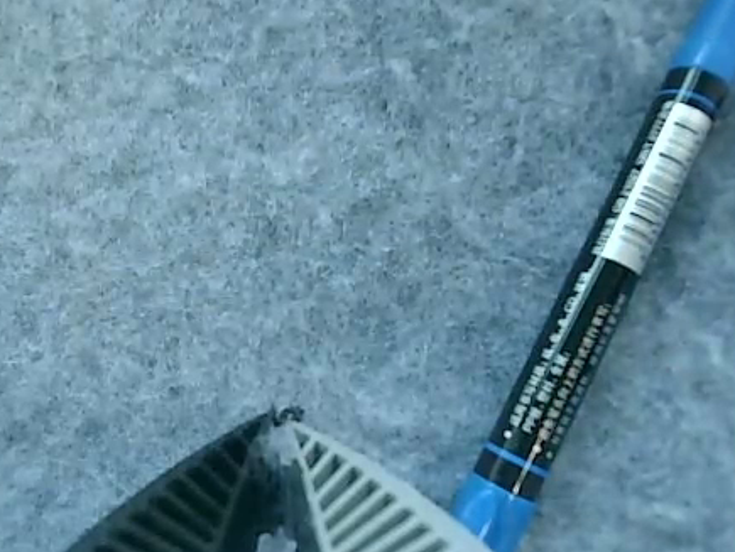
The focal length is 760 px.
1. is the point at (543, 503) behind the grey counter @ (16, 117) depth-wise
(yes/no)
No.
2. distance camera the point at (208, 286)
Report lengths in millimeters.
147
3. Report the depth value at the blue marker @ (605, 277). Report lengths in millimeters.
135
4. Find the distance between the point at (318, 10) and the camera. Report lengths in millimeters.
156
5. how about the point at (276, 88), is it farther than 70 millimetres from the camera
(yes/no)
Yes.
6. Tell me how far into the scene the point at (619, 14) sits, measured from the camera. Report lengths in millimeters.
150
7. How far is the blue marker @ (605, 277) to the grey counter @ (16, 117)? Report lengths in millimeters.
120
